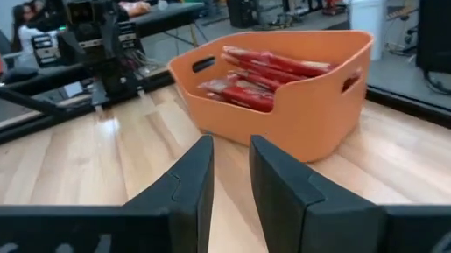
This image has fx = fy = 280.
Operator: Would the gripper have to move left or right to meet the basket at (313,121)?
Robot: Right
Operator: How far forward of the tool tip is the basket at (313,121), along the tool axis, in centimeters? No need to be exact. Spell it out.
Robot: Eighteen centimetres
